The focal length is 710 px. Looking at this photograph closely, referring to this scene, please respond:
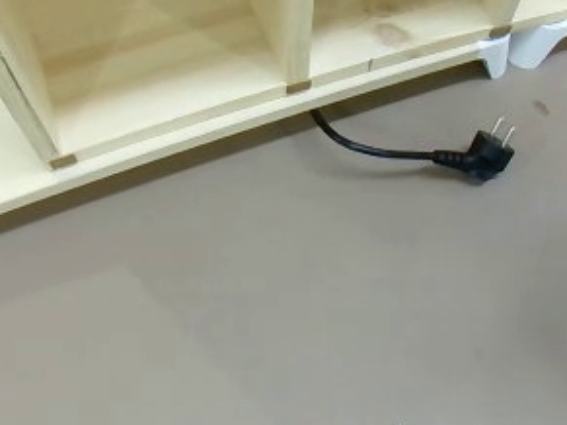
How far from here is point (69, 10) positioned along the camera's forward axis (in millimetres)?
575

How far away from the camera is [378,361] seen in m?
0.525

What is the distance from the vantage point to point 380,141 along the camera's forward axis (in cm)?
60.2

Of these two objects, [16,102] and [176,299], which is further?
[176,299]

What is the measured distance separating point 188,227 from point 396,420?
0.224 meters

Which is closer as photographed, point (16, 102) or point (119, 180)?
point (16, 102)

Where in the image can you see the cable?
[382,154]

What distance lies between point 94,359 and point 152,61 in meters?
0.240

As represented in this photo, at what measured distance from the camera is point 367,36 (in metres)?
0.563

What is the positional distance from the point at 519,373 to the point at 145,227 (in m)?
0.321

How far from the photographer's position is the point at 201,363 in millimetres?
523

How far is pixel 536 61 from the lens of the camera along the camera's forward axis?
0.632m

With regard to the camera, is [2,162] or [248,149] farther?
[248,149]

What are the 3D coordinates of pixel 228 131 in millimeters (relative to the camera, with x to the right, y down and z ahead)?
(-43, -64, 554)

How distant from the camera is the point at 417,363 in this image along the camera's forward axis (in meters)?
0.525

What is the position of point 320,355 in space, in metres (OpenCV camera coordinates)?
(0.029, 0.108, 0.527)

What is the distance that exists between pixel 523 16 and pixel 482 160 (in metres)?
0.134

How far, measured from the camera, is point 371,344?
53.1 cm
